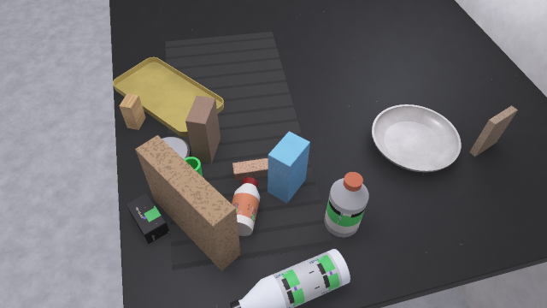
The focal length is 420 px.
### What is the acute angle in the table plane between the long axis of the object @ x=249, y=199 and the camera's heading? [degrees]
9

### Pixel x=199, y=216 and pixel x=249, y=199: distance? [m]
0.150

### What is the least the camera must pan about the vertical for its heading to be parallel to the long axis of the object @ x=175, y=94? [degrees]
52

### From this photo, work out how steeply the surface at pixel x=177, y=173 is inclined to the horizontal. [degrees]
0

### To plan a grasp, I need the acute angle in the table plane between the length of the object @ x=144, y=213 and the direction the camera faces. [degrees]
37

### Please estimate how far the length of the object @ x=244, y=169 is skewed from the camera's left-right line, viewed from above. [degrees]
11

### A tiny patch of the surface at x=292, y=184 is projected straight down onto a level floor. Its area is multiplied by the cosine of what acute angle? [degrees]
90

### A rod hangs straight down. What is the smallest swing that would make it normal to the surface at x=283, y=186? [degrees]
90

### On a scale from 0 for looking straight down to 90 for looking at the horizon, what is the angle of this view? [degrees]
39

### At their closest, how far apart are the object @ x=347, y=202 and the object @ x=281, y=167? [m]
0.072

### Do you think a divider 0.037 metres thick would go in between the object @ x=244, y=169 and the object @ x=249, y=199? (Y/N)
N

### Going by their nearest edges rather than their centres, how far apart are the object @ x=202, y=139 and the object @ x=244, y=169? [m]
0.047

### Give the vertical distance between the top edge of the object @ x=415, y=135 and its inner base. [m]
0.022

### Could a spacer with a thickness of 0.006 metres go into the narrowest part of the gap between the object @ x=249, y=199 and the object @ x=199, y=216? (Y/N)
Y

